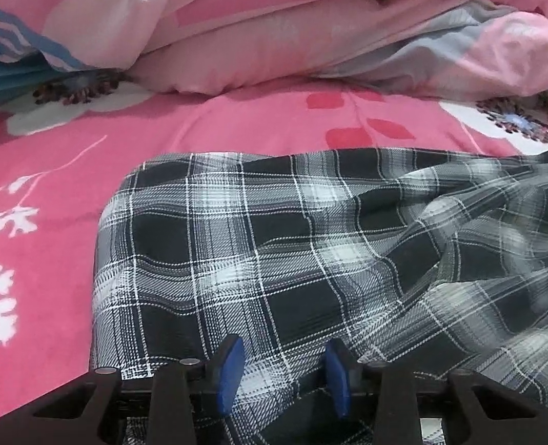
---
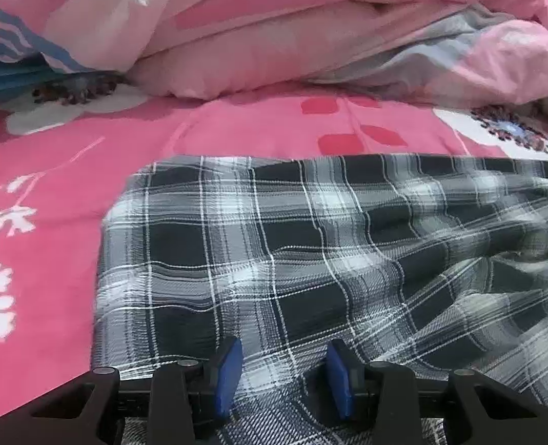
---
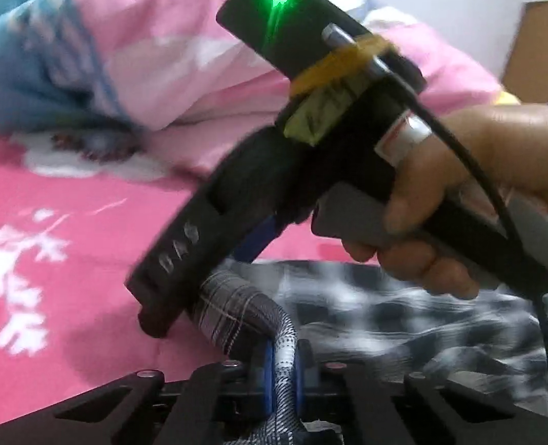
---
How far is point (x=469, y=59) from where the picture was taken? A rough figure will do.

Approx. 0.53 m

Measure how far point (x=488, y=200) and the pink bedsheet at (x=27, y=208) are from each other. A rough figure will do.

Approx. 0.32 m

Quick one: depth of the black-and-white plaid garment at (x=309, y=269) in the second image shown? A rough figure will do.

Approx. 0.20 m

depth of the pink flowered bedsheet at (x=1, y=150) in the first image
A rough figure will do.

Approx. 0.32 m

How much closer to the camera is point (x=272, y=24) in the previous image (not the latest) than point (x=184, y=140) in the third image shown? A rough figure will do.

0.07 m

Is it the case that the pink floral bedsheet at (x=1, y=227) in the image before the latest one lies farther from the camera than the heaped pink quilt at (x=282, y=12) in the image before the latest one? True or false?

False

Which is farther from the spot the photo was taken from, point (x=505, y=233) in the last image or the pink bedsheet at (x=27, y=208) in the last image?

The pink bedsheet at (x=27, y=208) in the last image

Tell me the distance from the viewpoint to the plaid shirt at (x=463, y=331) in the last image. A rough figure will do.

Approx. 0.28 m

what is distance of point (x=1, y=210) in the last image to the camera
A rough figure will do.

Approx. 0.26 m

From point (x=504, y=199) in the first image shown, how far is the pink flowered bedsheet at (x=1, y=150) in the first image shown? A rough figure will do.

Approx. 0.45 m

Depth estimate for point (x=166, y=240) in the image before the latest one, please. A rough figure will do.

Approx. 0.20 m

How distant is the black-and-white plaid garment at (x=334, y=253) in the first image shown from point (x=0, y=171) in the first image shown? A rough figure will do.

Approx. 0.30 m

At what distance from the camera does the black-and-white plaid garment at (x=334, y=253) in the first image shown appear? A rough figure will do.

Approx. 0.21 m

